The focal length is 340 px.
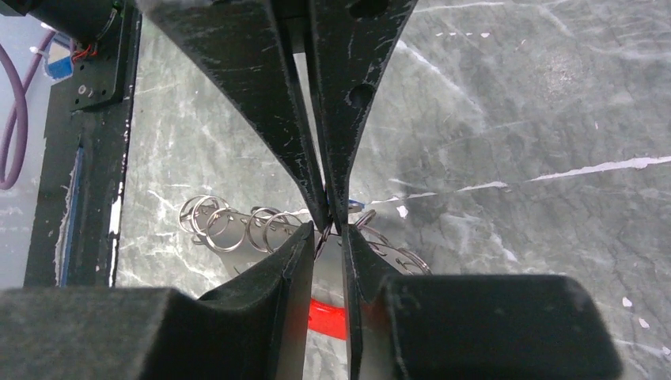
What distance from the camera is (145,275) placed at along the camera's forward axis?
284 mm

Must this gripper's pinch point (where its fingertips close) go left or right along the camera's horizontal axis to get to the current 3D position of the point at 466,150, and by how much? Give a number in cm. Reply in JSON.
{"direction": "right", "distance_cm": 8.3}

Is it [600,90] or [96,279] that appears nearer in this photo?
[600,90]

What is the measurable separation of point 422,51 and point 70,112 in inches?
14.66

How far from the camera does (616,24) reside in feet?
0.65

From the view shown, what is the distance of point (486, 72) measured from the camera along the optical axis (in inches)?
8.61

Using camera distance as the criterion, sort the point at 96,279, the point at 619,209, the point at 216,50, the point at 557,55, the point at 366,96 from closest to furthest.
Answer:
the point at 216,50
the point at 366,96
the point at 619,209
the point at 557,55
the point at 96,279

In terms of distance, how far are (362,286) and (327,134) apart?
0.05 meters

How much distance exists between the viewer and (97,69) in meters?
0.35

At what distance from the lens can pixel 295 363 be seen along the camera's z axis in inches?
3.52

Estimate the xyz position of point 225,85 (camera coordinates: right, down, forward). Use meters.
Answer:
(-0.028, -0.025, 0.082)

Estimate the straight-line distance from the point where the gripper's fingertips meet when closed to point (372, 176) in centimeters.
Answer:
9.0

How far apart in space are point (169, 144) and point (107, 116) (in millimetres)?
99

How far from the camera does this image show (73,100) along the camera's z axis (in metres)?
0.36

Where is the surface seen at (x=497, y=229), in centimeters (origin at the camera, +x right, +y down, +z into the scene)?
(9.0, 2.3, 19.7)

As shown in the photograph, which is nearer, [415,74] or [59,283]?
[415,74]

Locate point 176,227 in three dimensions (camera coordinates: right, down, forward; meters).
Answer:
(-0.138, 0.033, 0.284)

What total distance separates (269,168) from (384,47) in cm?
19.5

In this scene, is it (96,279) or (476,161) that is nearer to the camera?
(476,161)

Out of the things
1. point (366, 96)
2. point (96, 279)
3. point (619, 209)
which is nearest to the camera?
point (366, 96)

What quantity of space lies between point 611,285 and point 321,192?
0.518 feet

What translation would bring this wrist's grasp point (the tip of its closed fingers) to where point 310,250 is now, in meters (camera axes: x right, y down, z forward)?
(-0.006, 0.004, -0.021)

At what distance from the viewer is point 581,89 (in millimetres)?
197

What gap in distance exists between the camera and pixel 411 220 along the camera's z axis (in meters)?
0.22

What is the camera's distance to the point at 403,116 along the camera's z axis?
0.764 feet

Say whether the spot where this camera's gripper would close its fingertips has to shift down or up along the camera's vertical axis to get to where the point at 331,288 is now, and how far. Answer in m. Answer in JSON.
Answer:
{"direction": "down", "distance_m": 0.045}

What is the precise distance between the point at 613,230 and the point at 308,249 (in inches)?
6.46
